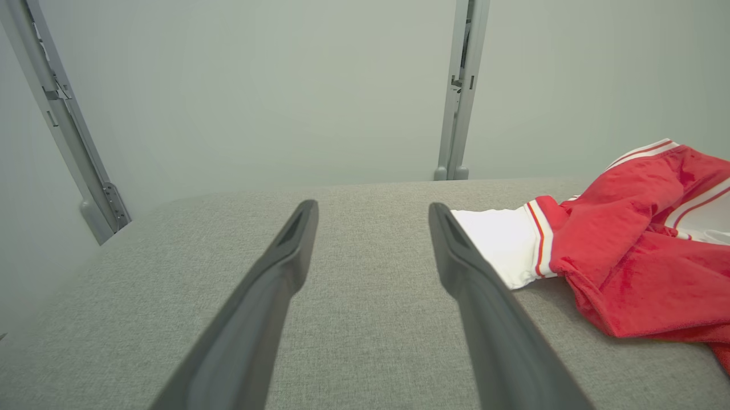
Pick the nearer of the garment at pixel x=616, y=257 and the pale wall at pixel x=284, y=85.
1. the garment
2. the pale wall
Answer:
1
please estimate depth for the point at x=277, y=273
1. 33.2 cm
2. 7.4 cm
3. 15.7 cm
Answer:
2
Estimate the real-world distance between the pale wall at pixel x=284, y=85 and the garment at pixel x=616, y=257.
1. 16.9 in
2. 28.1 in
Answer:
2
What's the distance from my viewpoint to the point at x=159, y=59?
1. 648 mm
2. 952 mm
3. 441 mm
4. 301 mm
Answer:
1
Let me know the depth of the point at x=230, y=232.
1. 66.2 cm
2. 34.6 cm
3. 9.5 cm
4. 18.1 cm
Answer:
2
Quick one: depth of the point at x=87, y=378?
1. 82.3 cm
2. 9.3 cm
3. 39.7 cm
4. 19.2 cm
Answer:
4
